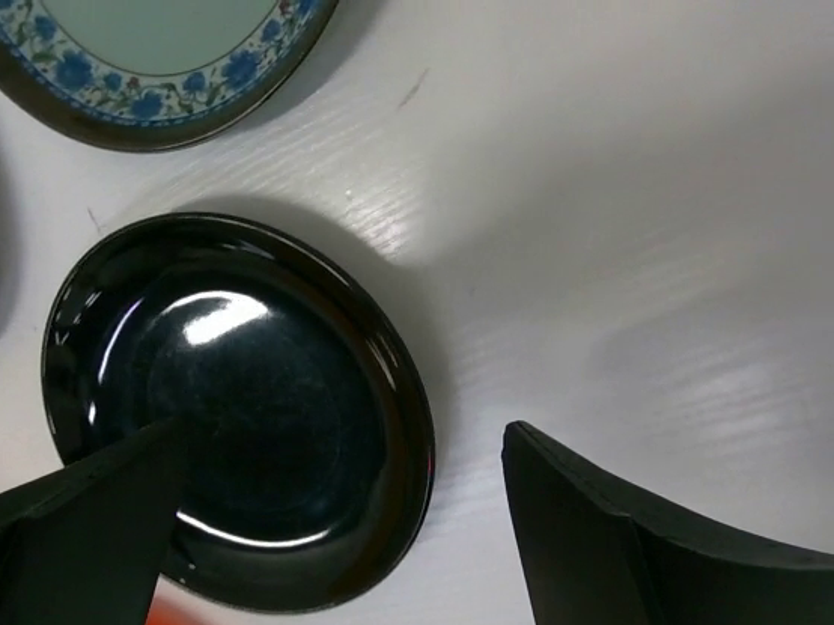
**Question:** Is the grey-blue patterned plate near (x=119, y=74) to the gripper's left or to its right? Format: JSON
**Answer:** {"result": "left"}

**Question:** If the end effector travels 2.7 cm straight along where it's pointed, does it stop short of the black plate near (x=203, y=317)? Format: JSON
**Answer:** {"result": true}

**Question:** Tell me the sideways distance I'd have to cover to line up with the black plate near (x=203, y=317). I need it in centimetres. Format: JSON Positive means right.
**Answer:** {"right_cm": -5.0}

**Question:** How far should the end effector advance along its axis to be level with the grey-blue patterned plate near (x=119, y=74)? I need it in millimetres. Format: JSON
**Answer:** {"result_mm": 104}

